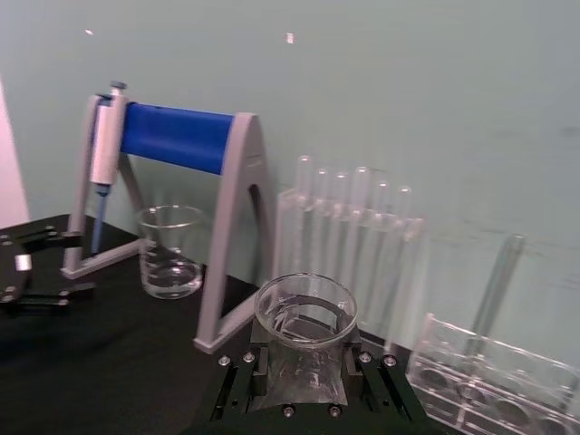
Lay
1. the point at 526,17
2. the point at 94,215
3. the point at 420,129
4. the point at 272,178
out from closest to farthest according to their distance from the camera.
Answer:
the point at 526,17 → the point at 420,129 → the point at 272,178 → the point at 94,215

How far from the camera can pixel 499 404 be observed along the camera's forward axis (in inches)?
14.24

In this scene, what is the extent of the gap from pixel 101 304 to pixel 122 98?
28.2cm

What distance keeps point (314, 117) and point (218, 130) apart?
120 millimetres

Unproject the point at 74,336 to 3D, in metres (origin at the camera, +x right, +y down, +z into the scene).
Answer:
(-0.258, 0.144, 0.428)

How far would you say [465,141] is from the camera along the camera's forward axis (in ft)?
1.17

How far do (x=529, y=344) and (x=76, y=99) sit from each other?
844 millimetres

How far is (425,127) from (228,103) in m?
0.27

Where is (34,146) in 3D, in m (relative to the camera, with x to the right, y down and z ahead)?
(-0.615, -0.174, 0.860)

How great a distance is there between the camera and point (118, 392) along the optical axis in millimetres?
358

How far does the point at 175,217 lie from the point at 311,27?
324mm

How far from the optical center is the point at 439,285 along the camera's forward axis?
0.41m

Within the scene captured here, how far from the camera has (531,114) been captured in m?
0.32

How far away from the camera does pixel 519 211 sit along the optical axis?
1.137 ft

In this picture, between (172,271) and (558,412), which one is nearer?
(558,412)

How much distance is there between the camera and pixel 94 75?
65.7 cm

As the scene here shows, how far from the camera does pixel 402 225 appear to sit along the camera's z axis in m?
0.36

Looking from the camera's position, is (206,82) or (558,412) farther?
(206,82)

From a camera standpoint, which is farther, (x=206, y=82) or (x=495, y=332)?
(x=206, y=82)

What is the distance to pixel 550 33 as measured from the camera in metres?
0.30

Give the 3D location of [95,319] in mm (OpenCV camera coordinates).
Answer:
(-250, 133, 461)

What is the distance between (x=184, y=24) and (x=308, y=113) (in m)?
0.24

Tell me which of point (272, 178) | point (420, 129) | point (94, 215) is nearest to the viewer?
point (420, 129)
